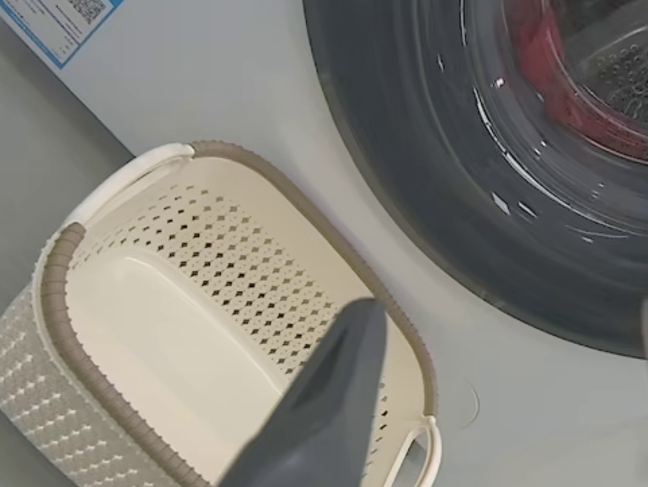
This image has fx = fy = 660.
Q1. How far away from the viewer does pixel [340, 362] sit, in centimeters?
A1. 9.1 centimeters

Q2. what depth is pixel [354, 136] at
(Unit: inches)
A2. 16.5 inches

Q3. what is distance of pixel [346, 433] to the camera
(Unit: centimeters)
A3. 8.5 centimeters

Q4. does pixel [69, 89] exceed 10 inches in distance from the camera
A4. yes

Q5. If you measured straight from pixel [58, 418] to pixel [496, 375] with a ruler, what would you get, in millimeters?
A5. 315 millimeters

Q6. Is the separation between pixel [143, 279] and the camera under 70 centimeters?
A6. yes

